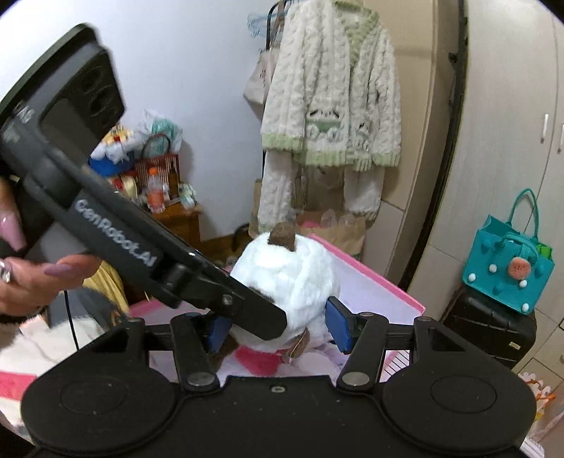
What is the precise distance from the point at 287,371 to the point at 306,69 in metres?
0.781

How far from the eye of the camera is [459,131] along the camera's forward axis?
67.6 centimetres

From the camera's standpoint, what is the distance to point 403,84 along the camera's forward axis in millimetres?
840

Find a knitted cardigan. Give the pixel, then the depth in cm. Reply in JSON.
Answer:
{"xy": [331, 105], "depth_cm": 74.2}

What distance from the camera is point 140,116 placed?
978 millimetres

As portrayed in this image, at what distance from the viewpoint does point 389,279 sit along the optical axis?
4.190 feet

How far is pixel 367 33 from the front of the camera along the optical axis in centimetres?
66.8

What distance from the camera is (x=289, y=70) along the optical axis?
65.8 cm

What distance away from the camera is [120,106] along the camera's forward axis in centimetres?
13.4

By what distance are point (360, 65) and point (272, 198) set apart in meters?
0.589

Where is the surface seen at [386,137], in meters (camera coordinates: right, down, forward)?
(0.406, -0.401, 0.865)

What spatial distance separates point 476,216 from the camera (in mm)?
721

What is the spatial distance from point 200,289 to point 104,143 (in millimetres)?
1008

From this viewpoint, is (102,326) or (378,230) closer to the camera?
(102,326)

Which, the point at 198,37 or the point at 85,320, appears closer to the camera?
the point at 85,320

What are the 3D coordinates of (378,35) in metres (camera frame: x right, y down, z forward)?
(0.371, -0.770, 0.682)

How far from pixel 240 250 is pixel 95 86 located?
1555 millimetres

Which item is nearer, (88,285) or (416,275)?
(88,285)
